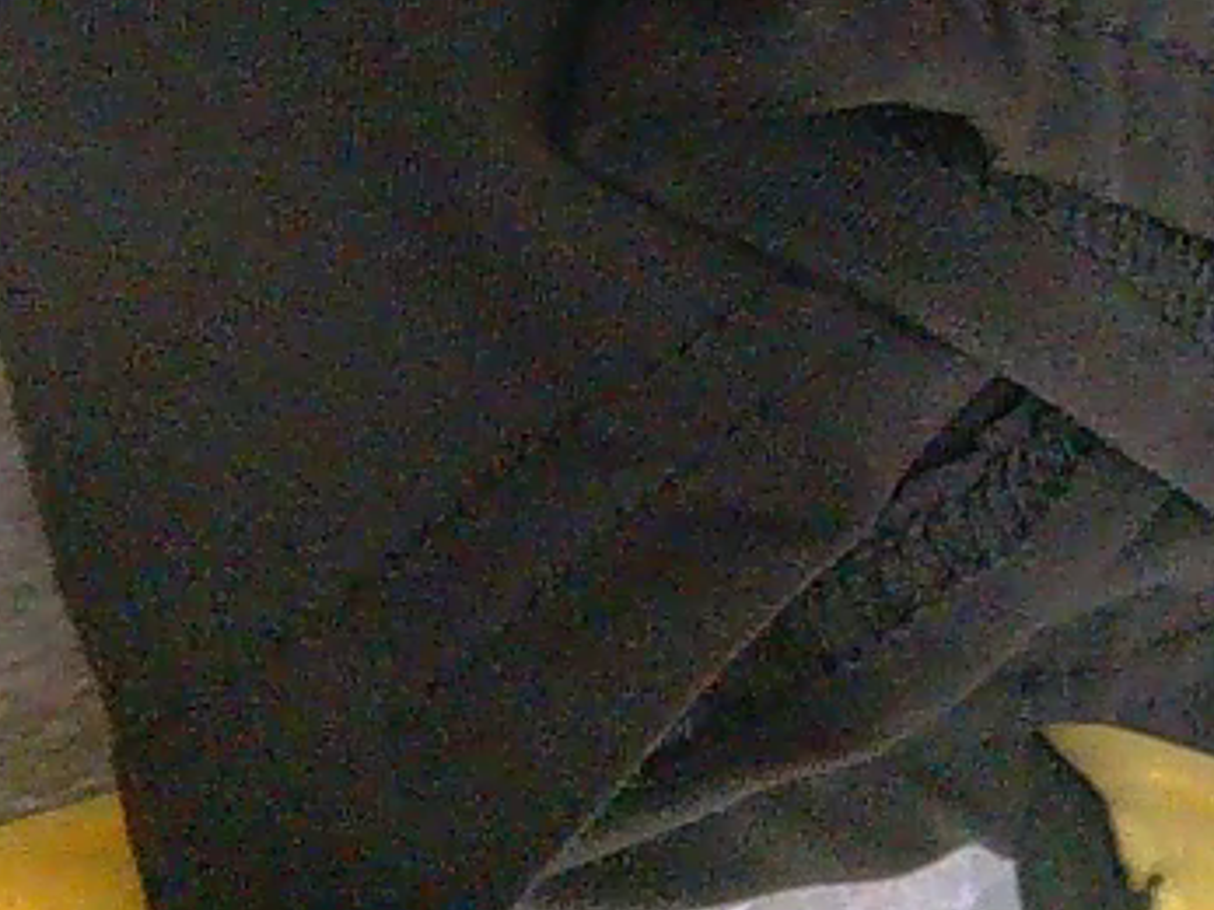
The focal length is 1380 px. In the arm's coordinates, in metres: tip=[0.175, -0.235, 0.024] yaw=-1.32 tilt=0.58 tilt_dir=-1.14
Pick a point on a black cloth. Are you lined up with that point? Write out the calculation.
Black cloth: at (834, 103)
Where the gripper would land: (632, 787)
Offset right in the picture ≈ 0.016 m
Offset up in the picture ≈ 0.046 m
Picture right, in the arm's axes = (cos(yaw), sin(yaw)) = (cos(-1.32), sin(-1.32)) = (0.248, -0.969)
Picture up, in the arm's axes = (-sin(yaw), cos(yaw)) = (0.969, 0.248)
Move = offset right × picture right + offset up × picture up = 0.016 × (0.248, -0.969) + 0.046 × (0.969, 0.248) = (0.049, -0.004) m
Target = tip + move = (0.175, -0.235) + (0.049, -0.004) = (0.224, -0.239) m
Length of the move = √(0.049² + (-0.004)²) = 0.049 m
Lined up (within 0.02 m)? 0.049 ≥ 0.02, so no
